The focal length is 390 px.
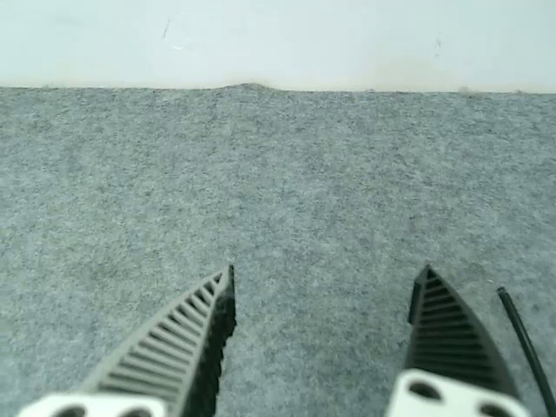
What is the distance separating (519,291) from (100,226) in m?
0.26

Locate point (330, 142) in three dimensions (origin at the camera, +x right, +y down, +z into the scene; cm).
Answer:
(4.2, -5.1, 30.0)

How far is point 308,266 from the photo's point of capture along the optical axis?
0.23 m

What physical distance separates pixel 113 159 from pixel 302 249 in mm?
156

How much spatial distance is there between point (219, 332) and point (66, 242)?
0.19 m

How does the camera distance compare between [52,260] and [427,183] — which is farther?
[427,183]

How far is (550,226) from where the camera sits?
0.843 ft

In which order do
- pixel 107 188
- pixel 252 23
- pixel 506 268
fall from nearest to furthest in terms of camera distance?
pixel 506 268 → pixel 107 188 → pixel 252 23

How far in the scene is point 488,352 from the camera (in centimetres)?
8.9

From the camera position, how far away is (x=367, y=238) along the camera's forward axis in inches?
9.77

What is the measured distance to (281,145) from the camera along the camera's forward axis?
11.73 inches

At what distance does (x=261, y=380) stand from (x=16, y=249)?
172 millimetres

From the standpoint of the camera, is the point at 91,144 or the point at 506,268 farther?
the point at 91,144

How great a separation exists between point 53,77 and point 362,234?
315mm

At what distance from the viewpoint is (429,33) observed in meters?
0.31

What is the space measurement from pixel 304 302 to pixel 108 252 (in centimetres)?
12.4

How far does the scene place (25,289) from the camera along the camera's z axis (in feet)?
0.75

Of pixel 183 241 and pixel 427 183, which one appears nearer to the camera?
pixel 183 241

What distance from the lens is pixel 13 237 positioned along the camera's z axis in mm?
249

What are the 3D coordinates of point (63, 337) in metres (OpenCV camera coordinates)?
(-0.113, 0.068, 0.210)

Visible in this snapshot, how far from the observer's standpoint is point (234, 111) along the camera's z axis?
32.1cm

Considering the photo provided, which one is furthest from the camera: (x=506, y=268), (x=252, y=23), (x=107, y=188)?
(x=252, y=23)

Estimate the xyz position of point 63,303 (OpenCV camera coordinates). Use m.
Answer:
(-0.119, 0.053, 0.222)
